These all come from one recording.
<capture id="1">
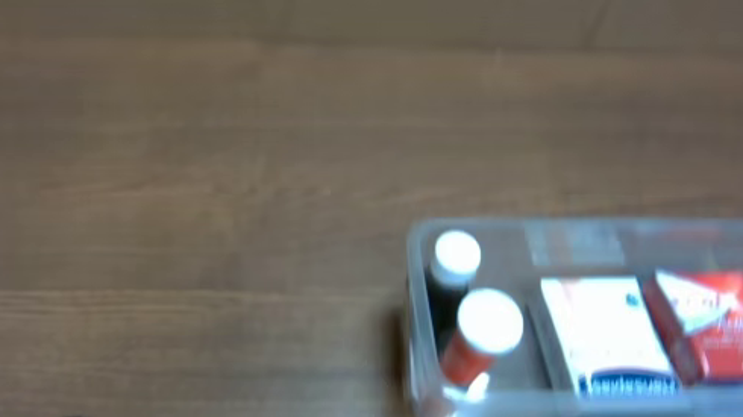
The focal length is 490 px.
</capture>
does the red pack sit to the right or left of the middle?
right
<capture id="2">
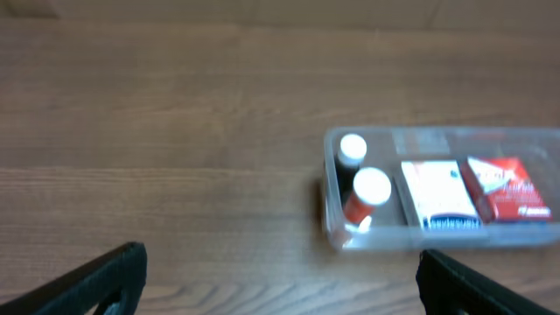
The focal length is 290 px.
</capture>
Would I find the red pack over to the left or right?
right
